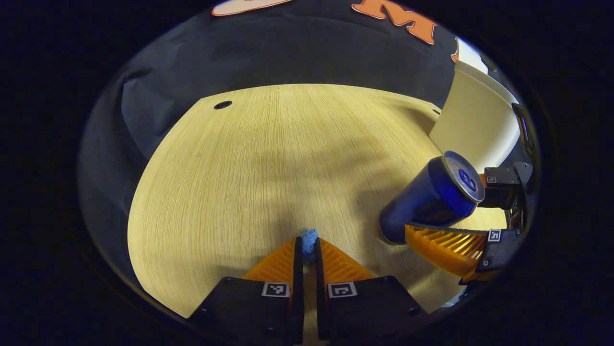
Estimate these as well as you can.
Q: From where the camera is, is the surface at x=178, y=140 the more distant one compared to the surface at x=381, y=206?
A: yep
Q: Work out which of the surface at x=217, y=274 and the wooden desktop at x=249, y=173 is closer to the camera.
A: The surface at x=217, y=274 is closest.
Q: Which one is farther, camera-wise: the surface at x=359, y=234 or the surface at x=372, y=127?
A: The surface at x=372, y=127, I'd say.
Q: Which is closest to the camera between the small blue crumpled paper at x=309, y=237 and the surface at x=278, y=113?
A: The small blue crumpled paper at x=309, y=237 sits closer.
